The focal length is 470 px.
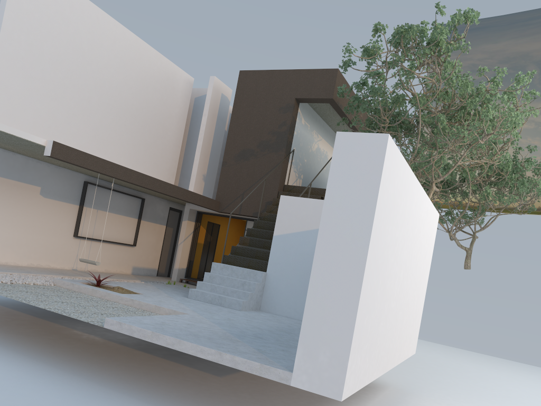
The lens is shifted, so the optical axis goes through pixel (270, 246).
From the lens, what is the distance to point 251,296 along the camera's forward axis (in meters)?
8.49

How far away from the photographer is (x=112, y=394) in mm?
5025

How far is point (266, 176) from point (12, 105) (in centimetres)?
558

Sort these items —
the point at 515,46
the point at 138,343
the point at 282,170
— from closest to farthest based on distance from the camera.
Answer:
1. the point at 138,343
2. the point at 282,170
3. the point at 515,46

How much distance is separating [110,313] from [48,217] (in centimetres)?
471

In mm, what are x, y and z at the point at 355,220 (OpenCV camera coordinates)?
(755, -234, 4128)

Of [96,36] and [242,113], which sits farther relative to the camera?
[242,113]

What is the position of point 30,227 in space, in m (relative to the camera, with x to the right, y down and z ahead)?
(-4.92, -0.41, 9.57)

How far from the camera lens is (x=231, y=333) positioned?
18.8 feet

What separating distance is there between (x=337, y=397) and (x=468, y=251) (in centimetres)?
1294

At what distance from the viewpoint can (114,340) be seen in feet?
24.7

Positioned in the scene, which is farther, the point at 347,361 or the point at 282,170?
the point at 282,170

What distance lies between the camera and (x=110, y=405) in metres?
4.69

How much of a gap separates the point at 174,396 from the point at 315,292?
227cm

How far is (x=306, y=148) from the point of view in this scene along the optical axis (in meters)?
12.5

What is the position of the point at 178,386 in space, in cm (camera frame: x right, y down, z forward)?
(-113, 171, 573)

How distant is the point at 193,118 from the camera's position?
1417cm

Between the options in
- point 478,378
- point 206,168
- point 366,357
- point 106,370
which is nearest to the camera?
point 366,357

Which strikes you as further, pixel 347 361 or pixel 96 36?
pixel 96 36

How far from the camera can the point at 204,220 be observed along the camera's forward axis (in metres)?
13.6

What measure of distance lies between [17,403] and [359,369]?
3.20 m

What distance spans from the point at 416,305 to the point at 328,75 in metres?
6.52

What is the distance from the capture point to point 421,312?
7.73 metres
